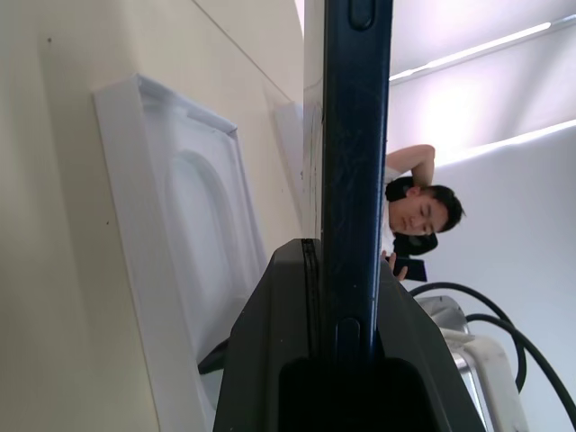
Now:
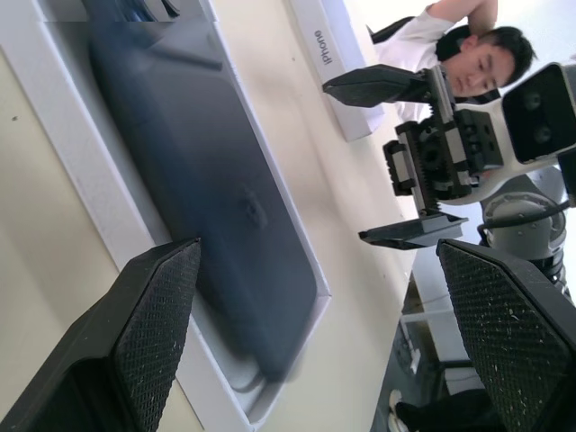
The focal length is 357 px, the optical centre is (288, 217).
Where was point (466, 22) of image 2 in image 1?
[410, 175]
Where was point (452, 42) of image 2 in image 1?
[399, 188]
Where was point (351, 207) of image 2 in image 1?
hidden
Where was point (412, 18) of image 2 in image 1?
hidden
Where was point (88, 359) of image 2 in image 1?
on the gripper
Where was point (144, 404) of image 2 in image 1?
on the gripper
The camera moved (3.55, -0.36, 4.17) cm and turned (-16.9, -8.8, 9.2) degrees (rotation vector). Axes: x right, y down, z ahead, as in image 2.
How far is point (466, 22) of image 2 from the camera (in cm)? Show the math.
Match in image 1: (410, 175)
Lens distortion: small
With the camera's turn undone = (410, 175) rotated by (16.9, 8.8, -9.2) degrees = (472, 26)
Disparity in x = 472 - 466 = 6 px, too small to triangulate
Estimated depth ~ 97.7 cm
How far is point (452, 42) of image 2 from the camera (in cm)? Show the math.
Match in image 1: (399, 188)
Lens distortion: small
With the camera's turn undone = (399, 188) rotated by (16.9, 8.8, -9.2) degrees = (459, 45)
Disparity in x = 459 - 452 = 7 px, too small to triangulate
Estimated depth ~ 97.9 cm
